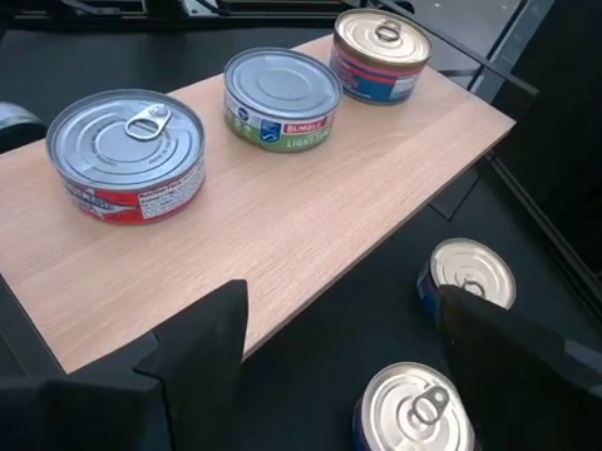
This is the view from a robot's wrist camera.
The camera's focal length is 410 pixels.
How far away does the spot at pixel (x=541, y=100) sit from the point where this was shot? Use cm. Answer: 128.6 centimetres
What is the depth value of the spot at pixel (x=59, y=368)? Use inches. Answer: 6.1 inches
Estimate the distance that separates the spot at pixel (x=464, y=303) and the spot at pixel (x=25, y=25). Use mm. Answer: 707 millimetres
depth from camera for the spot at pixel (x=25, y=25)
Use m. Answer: 0.572 metres
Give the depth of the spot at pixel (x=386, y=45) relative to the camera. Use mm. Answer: 337 millimetres
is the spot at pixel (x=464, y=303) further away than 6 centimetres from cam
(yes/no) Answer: yes
